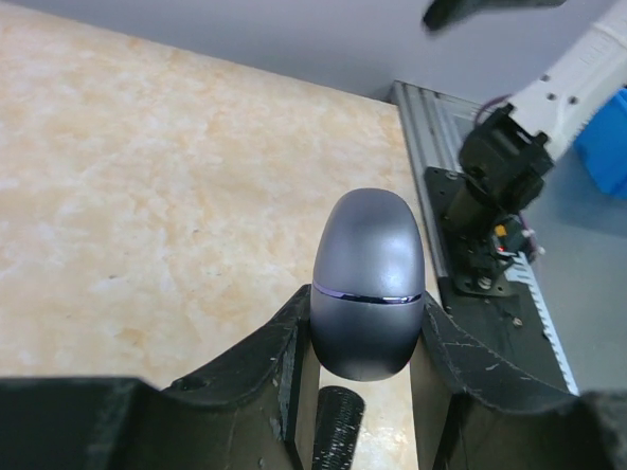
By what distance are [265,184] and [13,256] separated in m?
0.233

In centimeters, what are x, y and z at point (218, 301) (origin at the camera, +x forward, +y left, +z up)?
(40.0, 8.0, -5.6)

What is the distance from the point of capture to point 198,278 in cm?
41.0

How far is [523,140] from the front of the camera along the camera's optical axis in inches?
16.52

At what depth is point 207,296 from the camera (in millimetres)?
400

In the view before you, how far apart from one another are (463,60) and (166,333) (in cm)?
60.9

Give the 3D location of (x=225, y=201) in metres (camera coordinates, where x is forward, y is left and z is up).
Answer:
(0.477, 0.088, 0.034)

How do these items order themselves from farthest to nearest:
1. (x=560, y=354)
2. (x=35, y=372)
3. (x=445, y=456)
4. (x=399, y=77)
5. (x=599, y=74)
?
(x=399, y=77)
(x=560, y=354)
(x=599, y=74)
(x=35, y=372)
(x=445, y=456)

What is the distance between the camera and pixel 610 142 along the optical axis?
2.217ft

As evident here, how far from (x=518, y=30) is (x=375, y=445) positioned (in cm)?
63.8

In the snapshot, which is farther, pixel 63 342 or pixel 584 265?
pixel 584 265

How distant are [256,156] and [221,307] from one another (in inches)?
8.08

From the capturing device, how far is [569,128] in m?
0.402

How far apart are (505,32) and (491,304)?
0.453m

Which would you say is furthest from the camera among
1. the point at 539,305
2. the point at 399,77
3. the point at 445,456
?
the point at 399,77

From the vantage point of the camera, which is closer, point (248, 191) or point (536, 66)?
point (248, 191)

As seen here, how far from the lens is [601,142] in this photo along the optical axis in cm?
69.5

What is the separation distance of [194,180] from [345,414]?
284 millimetres

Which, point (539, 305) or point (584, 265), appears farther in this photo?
point (584, 265)

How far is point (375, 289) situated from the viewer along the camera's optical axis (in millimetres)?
100

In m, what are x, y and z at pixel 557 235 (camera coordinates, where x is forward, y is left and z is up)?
(0.583, -0.328, -0.001)

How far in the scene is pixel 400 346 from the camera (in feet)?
0.333

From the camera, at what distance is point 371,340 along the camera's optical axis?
9.9 centimetres
